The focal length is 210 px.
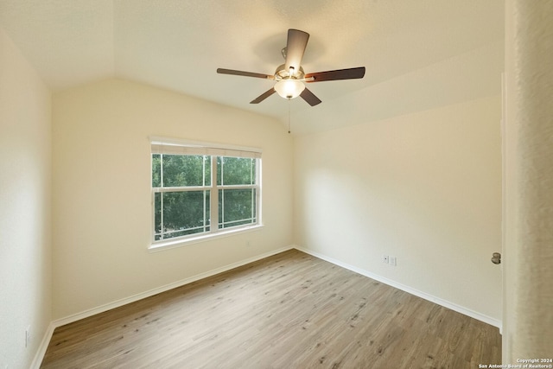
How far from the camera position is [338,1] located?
142 centimetres

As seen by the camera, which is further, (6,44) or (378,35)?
(378,35)

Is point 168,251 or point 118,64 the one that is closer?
point 118,64

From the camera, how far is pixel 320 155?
3838mm

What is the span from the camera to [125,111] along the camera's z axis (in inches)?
98.0

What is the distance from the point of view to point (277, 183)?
4.10m

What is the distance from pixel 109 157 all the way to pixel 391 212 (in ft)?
11.6

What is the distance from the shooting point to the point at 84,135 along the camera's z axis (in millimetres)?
2250

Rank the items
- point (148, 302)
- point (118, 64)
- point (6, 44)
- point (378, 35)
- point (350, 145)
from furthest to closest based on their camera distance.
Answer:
point (350, 145), point (148, 302), point (118, 64), point (378, 35), point (6, 44)

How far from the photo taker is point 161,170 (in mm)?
2852

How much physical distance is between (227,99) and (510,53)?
10.4 feet

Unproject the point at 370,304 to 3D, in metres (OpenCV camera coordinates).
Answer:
(1.10, 1.40, 2.51)

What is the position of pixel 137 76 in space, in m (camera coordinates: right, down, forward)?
(-1.54, -1.20, 2.39)

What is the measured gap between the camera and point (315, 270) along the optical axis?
3367 mm

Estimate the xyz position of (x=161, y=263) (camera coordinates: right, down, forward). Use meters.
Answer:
(-1.48, 1.01, 2.75)

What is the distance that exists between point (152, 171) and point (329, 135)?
2753mm

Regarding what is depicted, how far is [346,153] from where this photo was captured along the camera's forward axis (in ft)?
11.3

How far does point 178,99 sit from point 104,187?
1.39 m

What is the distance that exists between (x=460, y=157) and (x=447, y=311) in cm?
171

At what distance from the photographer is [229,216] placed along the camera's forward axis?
357cm

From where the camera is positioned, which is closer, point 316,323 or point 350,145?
point 316,323

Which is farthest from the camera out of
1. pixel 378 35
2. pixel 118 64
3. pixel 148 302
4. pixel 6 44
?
pixel 148 302

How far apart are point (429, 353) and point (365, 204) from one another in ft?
5.88
